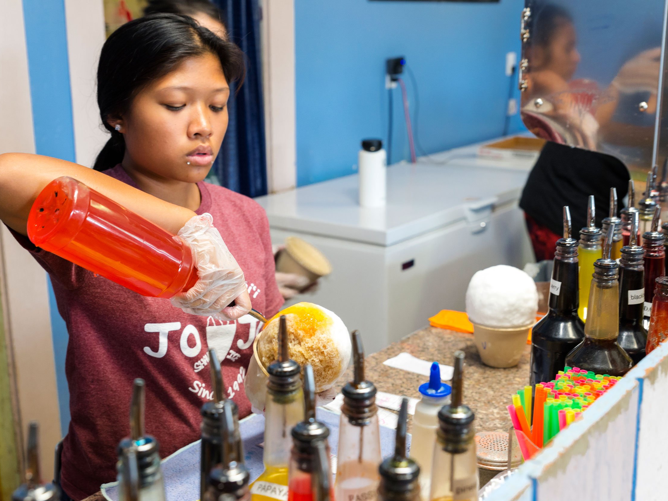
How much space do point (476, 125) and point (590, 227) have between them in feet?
11.0

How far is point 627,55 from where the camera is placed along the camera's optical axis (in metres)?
1.51

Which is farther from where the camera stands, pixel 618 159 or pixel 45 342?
pixel 45 342

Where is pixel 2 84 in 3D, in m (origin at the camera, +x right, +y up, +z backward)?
(-0.92, 0.46, -1.94)

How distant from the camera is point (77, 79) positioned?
212 centimetres

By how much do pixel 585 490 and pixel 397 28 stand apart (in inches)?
123

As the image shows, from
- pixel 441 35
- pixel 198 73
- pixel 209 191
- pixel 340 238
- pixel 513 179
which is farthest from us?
pixel 441 35

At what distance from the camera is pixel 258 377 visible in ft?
3.19

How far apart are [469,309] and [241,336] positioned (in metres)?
0.46

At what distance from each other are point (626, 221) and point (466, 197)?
1562 mm

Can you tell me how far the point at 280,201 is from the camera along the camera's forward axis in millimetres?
2816

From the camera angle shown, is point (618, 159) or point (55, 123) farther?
point (55, 123)

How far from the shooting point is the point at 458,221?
2788 mm

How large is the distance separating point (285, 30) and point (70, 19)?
1.00 m

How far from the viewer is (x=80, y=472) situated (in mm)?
1299

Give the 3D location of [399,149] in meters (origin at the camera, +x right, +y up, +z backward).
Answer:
(0.35, 0.54, -3.73)

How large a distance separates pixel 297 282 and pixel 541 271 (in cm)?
82

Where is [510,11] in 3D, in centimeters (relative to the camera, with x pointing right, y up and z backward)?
(112, 152, -449)

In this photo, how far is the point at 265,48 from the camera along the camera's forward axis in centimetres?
281

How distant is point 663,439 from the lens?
896mm

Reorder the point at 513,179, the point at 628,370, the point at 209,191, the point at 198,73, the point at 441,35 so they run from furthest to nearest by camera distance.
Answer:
the point at 441,35 → the point at 513,179 → the point at 209,191 → the point at 198,73 → the point at 628,370

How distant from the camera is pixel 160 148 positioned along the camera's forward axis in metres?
1.22
